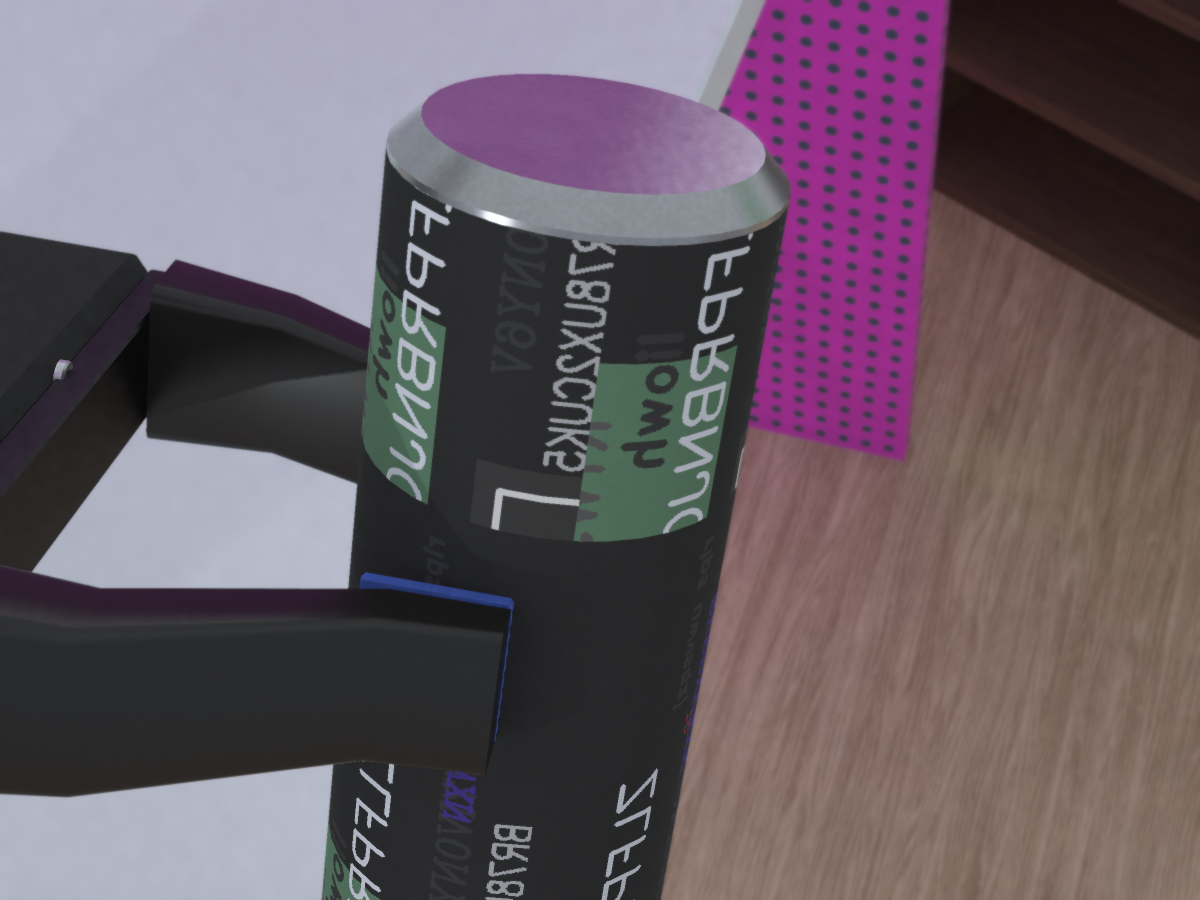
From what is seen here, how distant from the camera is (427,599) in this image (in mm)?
262

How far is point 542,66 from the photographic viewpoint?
728mm

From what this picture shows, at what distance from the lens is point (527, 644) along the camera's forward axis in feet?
0.879

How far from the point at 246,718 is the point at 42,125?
51.8 cm

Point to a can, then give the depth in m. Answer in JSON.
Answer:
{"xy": [557, 464], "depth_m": 0.255}

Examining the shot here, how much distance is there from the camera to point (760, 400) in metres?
1.563

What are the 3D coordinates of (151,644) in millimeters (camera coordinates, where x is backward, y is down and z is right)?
(-246, 24, -55)

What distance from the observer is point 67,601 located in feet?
0.812

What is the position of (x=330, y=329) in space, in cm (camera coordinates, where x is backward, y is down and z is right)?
(-32.7, -1.9, -4.4)

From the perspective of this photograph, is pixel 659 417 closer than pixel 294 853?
Yes

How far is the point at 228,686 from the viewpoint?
0.829ft

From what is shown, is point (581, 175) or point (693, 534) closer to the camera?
point (581, 175)

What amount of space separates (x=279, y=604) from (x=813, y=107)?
109.1 cm

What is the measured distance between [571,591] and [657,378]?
0.104 feet

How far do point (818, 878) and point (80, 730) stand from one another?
115.9cm

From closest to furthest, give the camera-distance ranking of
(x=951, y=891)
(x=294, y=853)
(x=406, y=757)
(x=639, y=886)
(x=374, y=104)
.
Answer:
(x=406, y=757) < (x=639, y=886) < (x=294, y=853) < (x=374, y=104) < (x=951, y=891)

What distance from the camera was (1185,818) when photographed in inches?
53.88

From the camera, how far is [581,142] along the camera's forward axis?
10.14 inches
